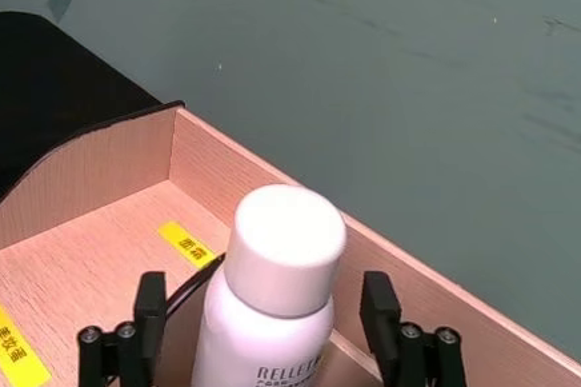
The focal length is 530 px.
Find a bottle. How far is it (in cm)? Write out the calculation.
Position in the image: (265, 327)
Edge pixels: (206, 290), (331, 310)
Size in the image = sqrt((331 - 206)^2 + (310 - 290)^2) = 127 px
Actual size ≈ 4.1 cm
Distance = focal length * actual size / size in the image = 530 * 4.1 / 127 = 17.1 cm
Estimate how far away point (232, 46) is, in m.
0.518
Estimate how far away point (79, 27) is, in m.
0.730
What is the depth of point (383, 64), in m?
0.402
